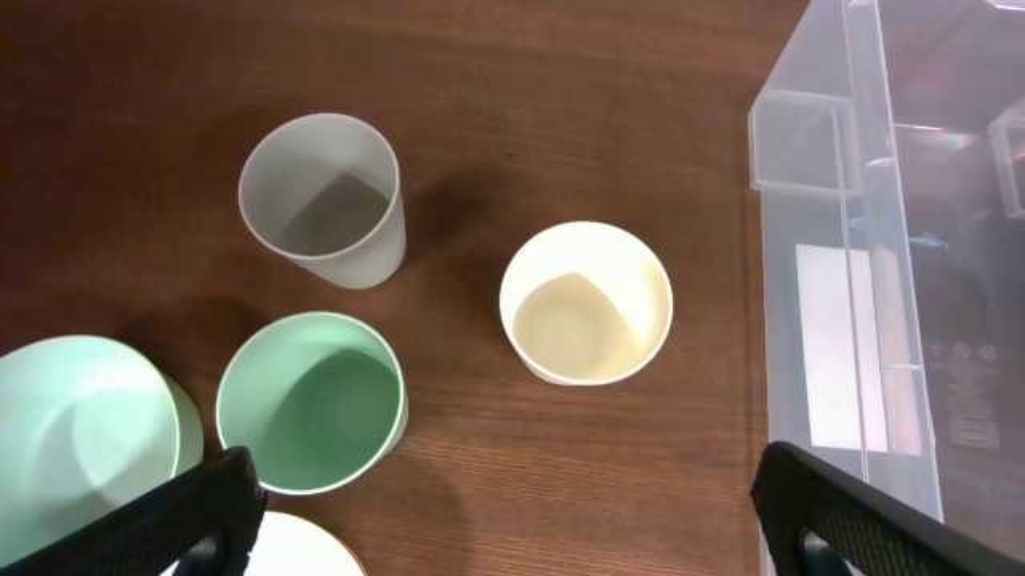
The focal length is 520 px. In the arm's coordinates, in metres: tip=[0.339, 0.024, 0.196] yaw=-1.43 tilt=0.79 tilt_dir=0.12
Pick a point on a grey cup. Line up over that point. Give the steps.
Grey cup: pixel (321, 202)
Spot straight below the gripper: (505, 468)
Error right in the picture ≈ -0.112 m
Error up in the picture ≈ 0.150 m
Picture right, in the arm's axes = (cos(yaw), sin(yaw)) = (cos(-1.43), sin(-1.43)) = (0.140, -0.990)
Picture up, in the arm's axes = (-sin(yaw), cos(yaw)) = (0.990, 0.140)
Move = error right * picture right + error up * picture up = -0.112 * (0.140, -0.990) + 0.150 * (0.990, 0.140) = (0.133, 0.132) m
Target = tip + move = (0.339, 0.024) + (0.133, 0.132) = (0.472, 0.156) m
Length of the move = sqrt(0.133^2 + 0.132^2) = 0.187 m
Lined up to begin with (within 0.02 m)? 0.187 >= 0.02, so no
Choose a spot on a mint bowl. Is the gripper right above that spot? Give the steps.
Mint bowl: pixel (80, 432)
Spot straight below the gripper: (505, 468)
Error right in the picture ≈ -0.237 m
Error up in the picture ≈ 0.016 m
Picture right, in the arm's axes = (cos(yaw), sin(yaw)) = (cos(-1.43), sin(-1.43)) = (0.140, -0.990)
Picture up, in the arm's axes = (-sin(yaw), cos(yaw)) = (0.990, 0.140)
Move = error right * picture right + error up * picture up = -0.237 * (0.140, -0.990) + 0.016 * (0.990, 0.140) = (-0.017, 0.237) m
Target = tip + move = (0.339, 0.024) + (-0.017, 0.237) = (0.322, 0.261) m
Length of the move = sqrt((-0.017)^2 + 0.237^2) = 0.238 m
Lined up (within 0.02 m)? 0.238 >= 0.02, so no
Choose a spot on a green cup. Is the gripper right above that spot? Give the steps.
Green cup: pixel (309, 399)
Spot straight below the gripper: (505, 468)
Error right in the picture ≈ -0.109 m
Error up in the picture ≈ 0.036 m
Picture right, in the arm's axes = (cos(yaw), sin(yaw)) = (cos(-1.43), sin(-1.43)) = (0.140, -0.990)
Picture up, in the arm's axes = (-sin(yaw), cos(yaw)) = (0.990, 0.140)
Move = error right * picture right + error up * picture up = -0.109 * (0.140, -0.990) + 0.036 * (0.990, 0.140) = (0.020, 0.113) m
Target = tip + move = (0.339, 0.024) + (0.020, 0.113) = (0.359, 0.137) m
Length of the move = sqrt(0.020^2 + 0.113^2) = 0.115 m
Lined up (within 0.02 m)? 0.115 >= 0.02, so no
